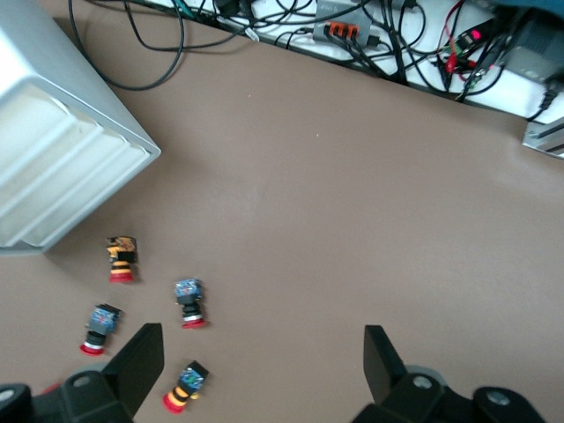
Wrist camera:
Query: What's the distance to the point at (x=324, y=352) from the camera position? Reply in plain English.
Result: It's 55.3 centimeters away.
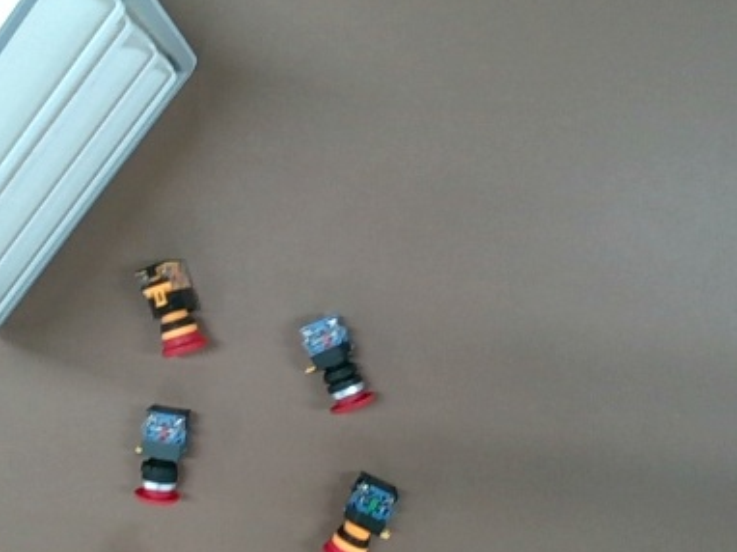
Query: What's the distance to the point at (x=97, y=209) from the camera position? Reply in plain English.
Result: It's 60.0 centimeters away.
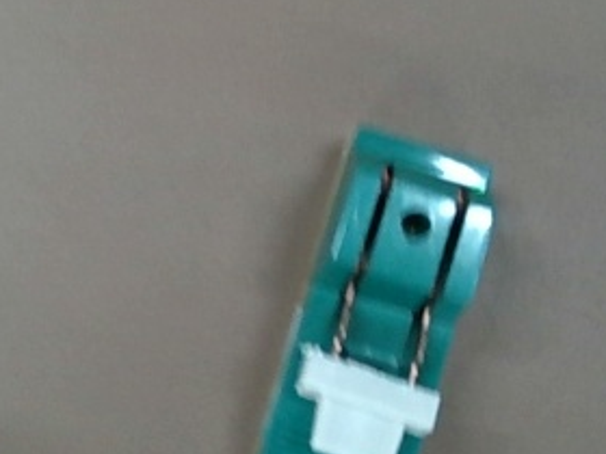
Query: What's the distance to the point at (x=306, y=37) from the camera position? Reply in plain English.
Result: It's 29.1 centimeters away.
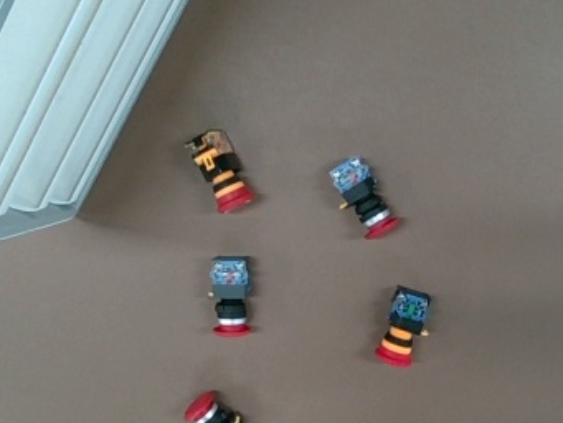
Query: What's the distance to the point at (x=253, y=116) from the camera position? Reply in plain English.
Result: It's 63.3 centimeters away.
